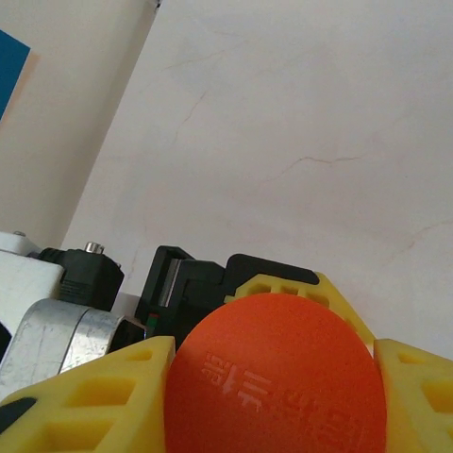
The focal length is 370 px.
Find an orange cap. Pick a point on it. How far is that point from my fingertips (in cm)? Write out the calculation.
Where the fingertips would meet: pixel (277, 359), depth ~ 9.4 cm
Orange cap: pixel (272, 375), depth ~ 7.5 cm
Forward = object depth - fingertip depth = 7.5 - 9.4 = -1.9 cm
Right of the fingertips ~ -0.1 cm
Down from the fingertips ~ -0.3 cm
Distance = sqrt(forward**2 + right**2 + down**2) = sqrt((-1.9)**2 + (-0.1)**2 + (-0.3)**2) = 1.9 cm
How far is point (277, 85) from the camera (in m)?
0.470
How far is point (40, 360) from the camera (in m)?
0.089
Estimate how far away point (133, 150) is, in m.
0.595
